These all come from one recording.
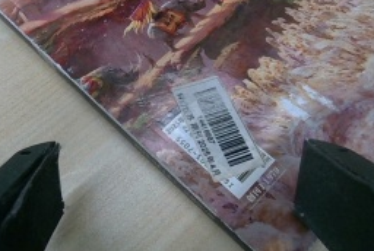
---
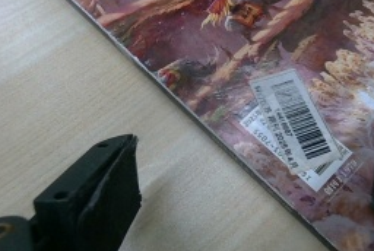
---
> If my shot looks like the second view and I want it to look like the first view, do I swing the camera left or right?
right
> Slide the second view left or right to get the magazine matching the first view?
left
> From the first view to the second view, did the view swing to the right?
no
